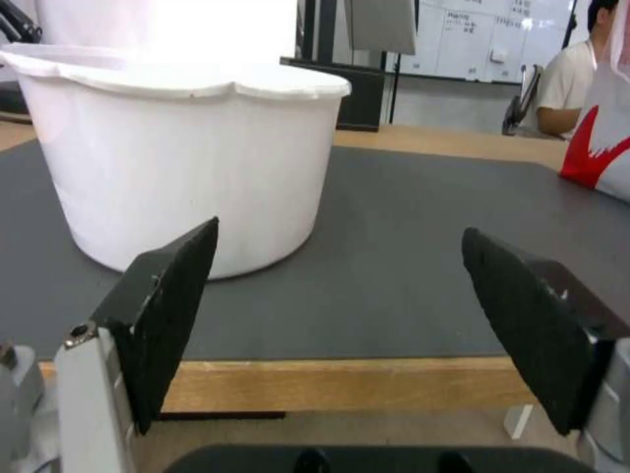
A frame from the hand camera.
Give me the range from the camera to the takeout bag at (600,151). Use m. 0.438 m
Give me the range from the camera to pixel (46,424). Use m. 0.071 m
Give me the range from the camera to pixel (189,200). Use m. 0.176 m
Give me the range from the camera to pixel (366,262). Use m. 0.242 m
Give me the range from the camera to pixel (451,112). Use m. 3.011 m
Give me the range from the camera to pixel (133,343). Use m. 0.076 m
